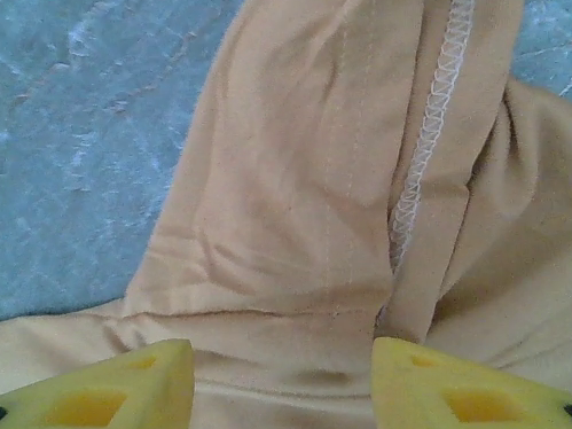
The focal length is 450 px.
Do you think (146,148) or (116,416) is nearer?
(116,416)

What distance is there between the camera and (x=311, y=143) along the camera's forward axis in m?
0.123

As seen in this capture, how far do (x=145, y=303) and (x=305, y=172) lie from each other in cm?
7.6

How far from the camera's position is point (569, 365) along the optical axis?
0.121 metres

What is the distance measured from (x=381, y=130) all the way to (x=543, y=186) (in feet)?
0.143

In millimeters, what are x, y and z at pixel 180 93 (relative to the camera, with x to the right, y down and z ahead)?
(-35, -40, 144)

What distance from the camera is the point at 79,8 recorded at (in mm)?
151

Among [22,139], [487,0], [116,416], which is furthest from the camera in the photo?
[22,139]

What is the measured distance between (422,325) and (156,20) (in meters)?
0.125

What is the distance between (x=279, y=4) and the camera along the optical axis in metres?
0.118

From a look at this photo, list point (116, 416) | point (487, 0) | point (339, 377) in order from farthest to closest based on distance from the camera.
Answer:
point (339, 377), point (487, 0), point (116, 416)

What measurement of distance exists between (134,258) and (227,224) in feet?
0.151

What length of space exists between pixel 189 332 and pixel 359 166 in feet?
0.257

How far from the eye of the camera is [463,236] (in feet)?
0.398

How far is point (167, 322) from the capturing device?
0.153 metres

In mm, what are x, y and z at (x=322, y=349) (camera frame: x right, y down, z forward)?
(11, 40, 135)

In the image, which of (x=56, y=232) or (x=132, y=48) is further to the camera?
(x=56, y=232)

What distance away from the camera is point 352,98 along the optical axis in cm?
11.7

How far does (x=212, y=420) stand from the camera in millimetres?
158

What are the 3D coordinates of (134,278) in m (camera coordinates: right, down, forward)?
(-0.054, 0.022, 0.159)

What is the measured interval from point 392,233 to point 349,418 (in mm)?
60

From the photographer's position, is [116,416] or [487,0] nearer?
[116,416]

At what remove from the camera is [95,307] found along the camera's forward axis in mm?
174
